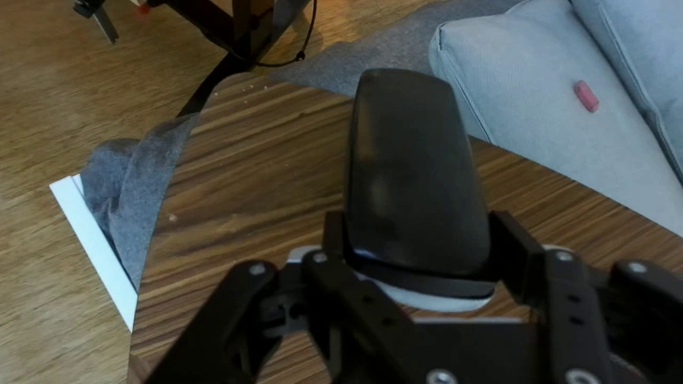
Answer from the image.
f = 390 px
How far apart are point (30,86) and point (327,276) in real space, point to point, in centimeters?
144.8 centimeters
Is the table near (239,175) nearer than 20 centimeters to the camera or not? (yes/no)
no
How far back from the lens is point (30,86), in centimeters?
116.3 centimeters
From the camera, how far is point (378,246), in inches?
5.6 inches
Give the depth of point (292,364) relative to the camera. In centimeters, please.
22.5 centimeters
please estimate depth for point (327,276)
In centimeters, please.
10.7 centimeters
